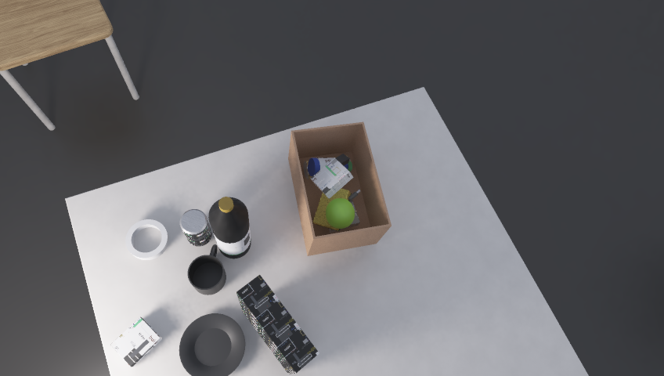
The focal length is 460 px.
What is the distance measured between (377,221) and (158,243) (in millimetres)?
588

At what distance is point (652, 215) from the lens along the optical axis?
2.292 metres

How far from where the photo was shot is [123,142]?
2.055 meters

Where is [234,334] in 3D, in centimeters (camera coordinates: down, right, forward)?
(36.8, -24.4, 114.6)

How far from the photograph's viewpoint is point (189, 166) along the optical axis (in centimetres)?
130.9

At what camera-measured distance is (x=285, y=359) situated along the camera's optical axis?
86.5 centimetres

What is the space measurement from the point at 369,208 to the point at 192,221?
48.1 cm

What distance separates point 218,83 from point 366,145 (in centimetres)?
125.7

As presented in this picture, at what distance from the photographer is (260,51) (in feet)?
7.686

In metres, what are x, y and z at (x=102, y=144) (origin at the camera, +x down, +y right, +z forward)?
(-0.194, -1.024, 2.038)

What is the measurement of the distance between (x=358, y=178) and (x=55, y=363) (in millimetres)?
1331

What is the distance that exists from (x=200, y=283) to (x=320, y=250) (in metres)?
0.325

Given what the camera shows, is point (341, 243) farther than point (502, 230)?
No

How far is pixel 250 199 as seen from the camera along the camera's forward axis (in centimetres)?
129.7

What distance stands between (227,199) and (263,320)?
0.856 ft

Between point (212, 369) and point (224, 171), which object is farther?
point (224, 171)

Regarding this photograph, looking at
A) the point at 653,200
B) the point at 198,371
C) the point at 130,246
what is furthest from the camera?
the point at 653,200

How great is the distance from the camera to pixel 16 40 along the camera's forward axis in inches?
65.27

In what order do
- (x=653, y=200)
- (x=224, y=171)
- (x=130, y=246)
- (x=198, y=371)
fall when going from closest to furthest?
(x=198, y=371) → (x=130, y=246) → (x=224, y=171) → (x=653, y=200)

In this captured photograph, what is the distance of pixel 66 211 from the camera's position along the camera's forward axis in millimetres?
1906

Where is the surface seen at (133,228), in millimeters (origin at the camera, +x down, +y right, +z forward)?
(106, -520, 1198)

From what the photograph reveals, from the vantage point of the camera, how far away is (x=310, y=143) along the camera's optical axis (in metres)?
1.288
